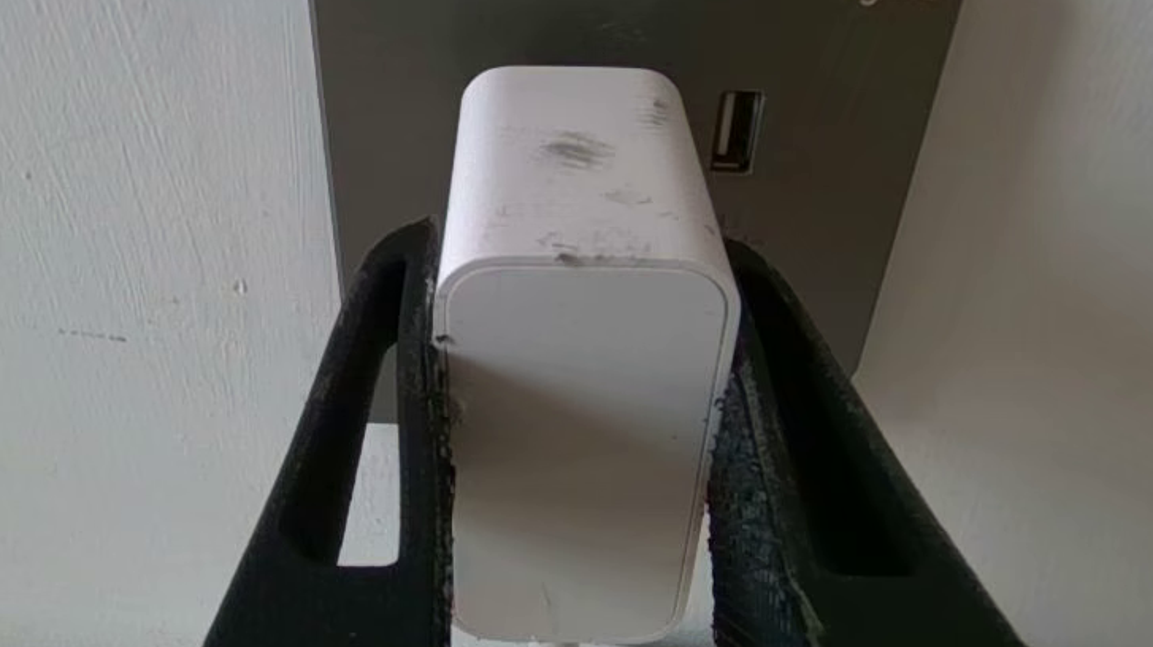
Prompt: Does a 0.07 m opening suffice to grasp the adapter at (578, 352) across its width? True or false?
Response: true

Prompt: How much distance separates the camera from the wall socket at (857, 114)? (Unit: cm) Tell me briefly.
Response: From the lens, the wall socket at (857, 114) is about 13.9 cm away.

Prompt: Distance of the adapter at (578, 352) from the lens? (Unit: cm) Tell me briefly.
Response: The camera sees the adapter at (578, 352) at a depth of 10.5 cm.

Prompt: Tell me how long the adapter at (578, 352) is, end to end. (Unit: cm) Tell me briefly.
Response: The longest side of the adapter at (578, 352) is approximately 7.2 cm.

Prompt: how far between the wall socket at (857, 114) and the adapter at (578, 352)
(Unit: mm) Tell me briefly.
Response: The estimated distance from the adapter at (578, 352) to the wall socket at (857, 114) is 61 mm.

